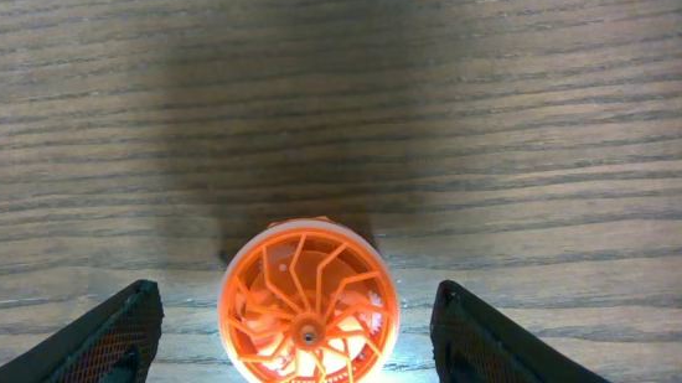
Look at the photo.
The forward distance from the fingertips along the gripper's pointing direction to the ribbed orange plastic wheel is 10 millimetres.
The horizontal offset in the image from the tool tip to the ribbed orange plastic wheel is 6 millimetres right.
